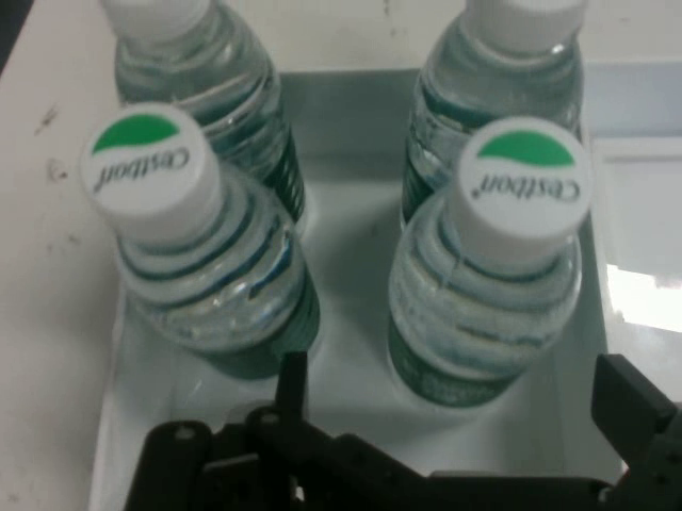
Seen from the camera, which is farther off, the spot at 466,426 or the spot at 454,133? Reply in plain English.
The more distant is the spot at 466,426.
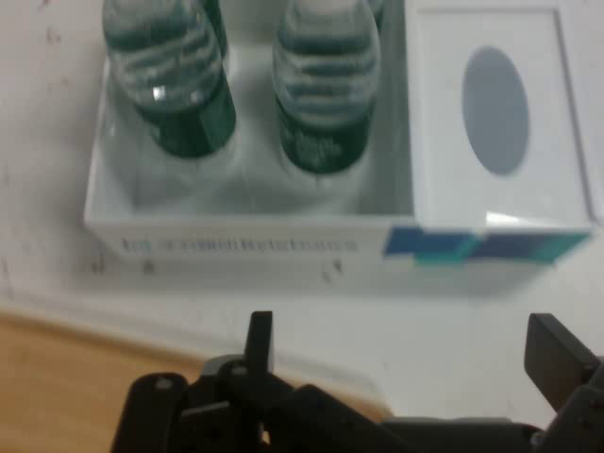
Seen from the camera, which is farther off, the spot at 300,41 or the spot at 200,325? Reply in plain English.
The more distant is the spot at 200,325.
